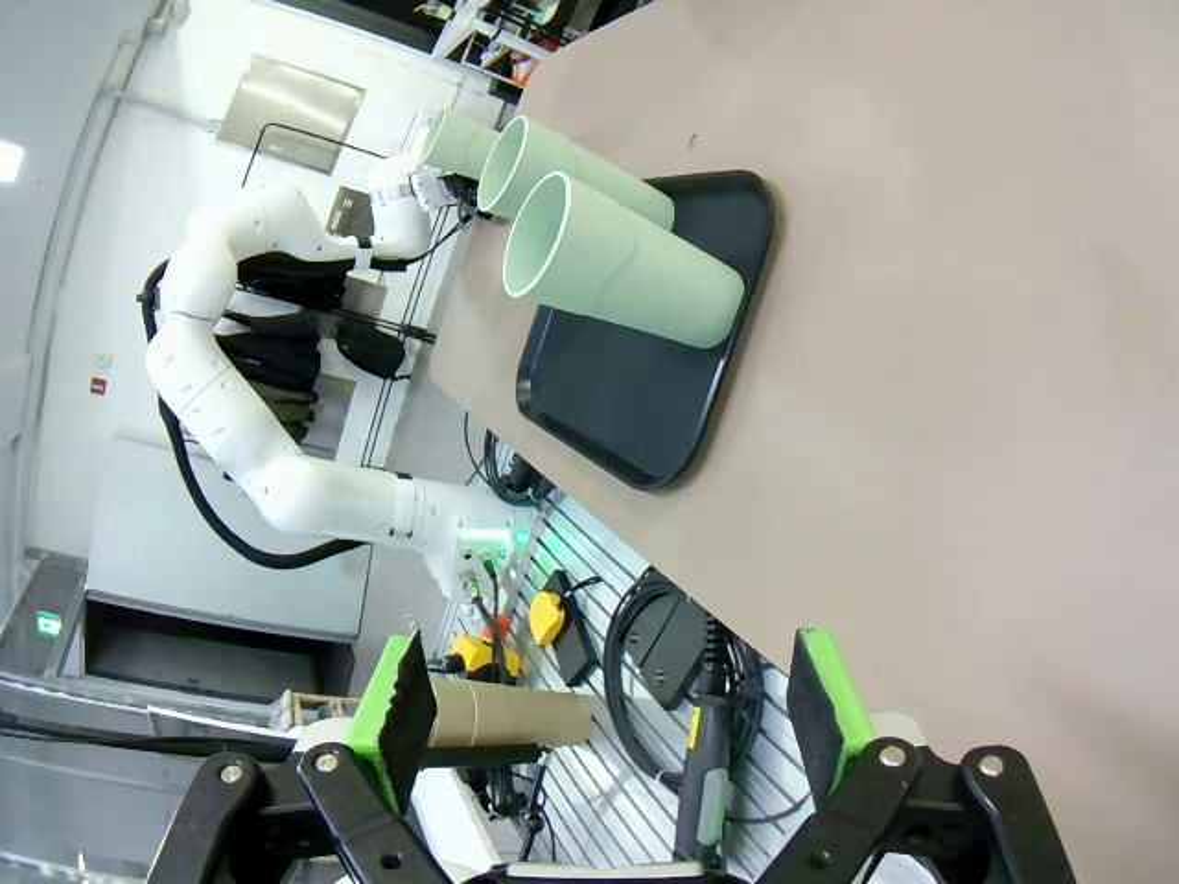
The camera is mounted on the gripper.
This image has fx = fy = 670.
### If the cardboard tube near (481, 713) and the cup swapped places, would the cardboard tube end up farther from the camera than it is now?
No

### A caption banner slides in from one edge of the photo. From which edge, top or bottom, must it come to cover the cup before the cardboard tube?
Top

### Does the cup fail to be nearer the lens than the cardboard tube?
No

